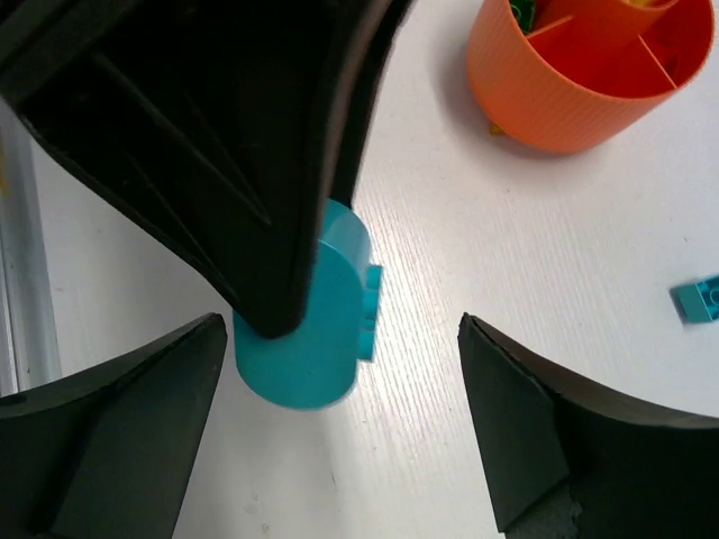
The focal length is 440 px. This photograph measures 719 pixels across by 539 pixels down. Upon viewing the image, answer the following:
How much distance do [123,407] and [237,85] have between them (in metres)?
0.067

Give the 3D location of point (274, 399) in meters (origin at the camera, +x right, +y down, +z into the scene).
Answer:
(-0.029, 0.042, 0.149)

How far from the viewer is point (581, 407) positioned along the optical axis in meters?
0.074

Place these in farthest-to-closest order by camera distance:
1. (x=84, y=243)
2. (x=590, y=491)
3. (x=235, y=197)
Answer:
(x=84, y=243) > (x=235, y=197) > (x=590, y=491)

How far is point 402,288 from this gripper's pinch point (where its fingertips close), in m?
0.180

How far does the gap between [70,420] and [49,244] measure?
289 mm

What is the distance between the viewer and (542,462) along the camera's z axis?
8.4 centimetres

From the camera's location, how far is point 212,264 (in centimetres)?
11.4

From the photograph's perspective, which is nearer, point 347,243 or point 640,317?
point 347,243

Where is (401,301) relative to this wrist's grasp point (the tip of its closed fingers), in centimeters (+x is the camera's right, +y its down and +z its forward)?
(3.7, 0.2, 17.4)

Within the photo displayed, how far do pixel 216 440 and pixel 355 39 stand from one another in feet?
0.909

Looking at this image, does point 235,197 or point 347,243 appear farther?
point 347,243

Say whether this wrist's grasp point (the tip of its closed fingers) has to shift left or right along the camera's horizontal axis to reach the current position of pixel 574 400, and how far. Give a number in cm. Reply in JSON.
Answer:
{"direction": "right", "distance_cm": 4.5}

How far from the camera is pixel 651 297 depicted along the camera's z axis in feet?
1.145

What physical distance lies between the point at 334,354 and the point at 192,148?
0.242 feet

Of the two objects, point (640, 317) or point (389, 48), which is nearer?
point (389, 48)

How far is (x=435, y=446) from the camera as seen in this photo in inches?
12.04

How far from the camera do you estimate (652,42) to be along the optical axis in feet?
1.001

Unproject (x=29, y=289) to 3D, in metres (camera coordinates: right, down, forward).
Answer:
(-0.225, 0.009, 0.296)

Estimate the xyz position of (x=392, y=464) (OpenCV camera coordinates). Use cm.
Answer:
(2.2, 12.9, 30.0)

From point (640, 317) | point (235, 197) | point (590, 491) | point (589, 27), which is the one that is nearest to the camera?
point (590, 491)

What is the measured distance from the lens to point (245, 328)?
0.452 ft

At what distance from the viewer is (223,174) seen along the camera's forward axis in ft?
0.320

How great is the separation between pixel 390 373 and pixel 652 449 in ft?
0.865

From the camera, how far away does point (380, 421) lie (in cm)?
30.4

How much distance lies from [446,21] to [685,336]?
1.072 ft

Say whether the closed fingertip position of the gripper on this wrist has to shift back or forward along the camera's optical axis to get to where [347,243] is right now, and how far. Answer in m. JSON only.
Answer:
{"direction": "back", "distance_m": 0.021}
